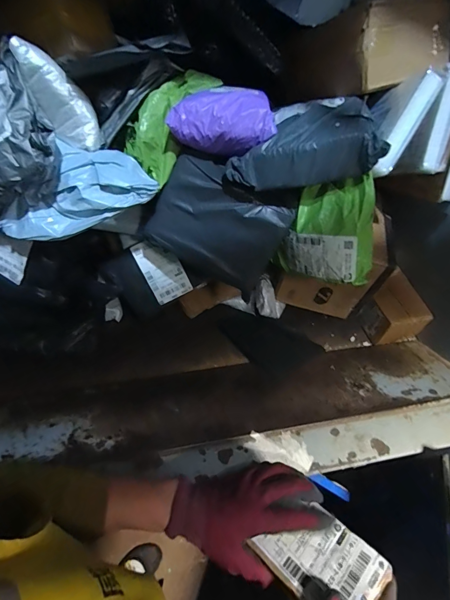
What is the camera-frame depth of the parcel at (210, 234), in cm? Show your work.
Opposite edges: (162, 190), (274, 255)
Real size across the line of sight ~ 21.7 cm
Size in pixels = sqrt((274 - 162)**2 + (255 - 190)**2) = 129 px
Focal length ~ 340 px
Depth = focal length * real size / size in pixels = 340 * 21.7 / 129 = 57.2 cm
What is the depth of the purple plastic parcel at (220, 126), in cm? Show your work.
Opposite edges: (165, 122), (274, 122)
Real size across the line of sight ~ 16.2 cm
Size in pixels = 274 - 165 = 109 px
Depth = focal length * real size / size in pixels = 340 * 16.2 / 109 = 50.5 cm
